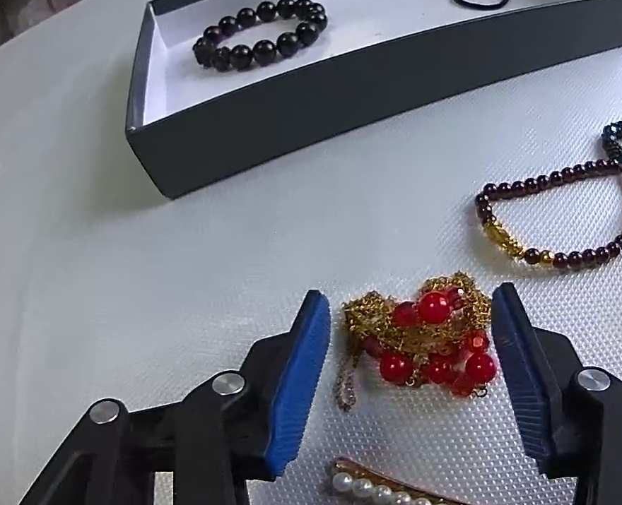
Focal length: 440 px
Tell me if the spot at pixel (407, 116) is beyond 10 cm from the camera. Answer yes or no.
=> Yes.
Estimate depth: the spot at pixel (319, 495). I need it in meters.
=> 0.113 m.
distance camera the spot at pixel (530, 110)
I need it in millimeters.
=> 179 mm.
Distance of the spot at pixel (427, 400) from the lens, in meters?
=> 0.121 m.
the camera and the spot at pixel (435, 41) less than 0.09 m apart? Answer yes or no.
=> No.
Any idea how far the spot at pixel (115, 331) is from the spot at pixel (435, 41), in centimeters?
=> 17.9 cm.
